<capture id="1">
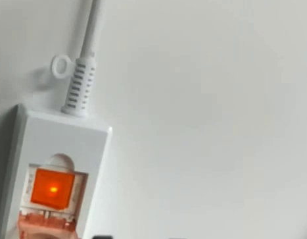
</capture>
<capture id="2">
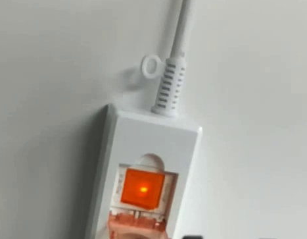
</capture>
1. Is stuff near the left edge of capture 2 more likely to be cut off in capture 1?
Yes.
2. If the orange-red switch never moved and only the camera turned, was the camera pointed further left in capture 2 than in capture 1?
Yes.
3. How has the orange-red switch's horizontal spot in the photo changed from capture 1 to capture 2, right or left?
Right.
